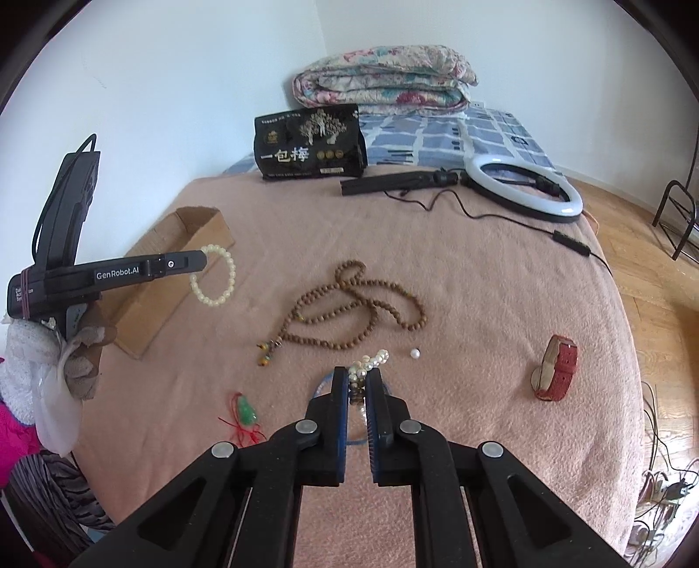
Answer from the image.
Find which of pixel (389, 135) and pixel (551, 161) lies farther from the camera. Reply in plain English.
Between pixel (551, 161) and pixel (389, 135), the one that lies farther from the camera is pixel (551, 161).
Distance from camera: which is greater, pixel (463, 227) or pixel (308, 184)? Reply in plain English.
Of pixel (463, 227) and pixel (308, 184), the one farther from the camera is pixel (308, 184).
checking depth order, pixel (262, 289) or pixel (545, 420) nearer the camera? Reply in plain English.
Measured from the camera, the closer of pixel (262, 289) and pixel (545, 420) is pixel (545, 420).
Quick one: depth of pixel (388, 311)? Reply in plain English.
From the viewpoint of this photo, pixel (388, 311) is 10.9 inches away.
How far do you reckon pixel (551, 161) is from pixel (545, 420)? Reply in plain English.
Straight-line distance, pixel (551, 161) to pixel (545, 420): 64.6 inches.
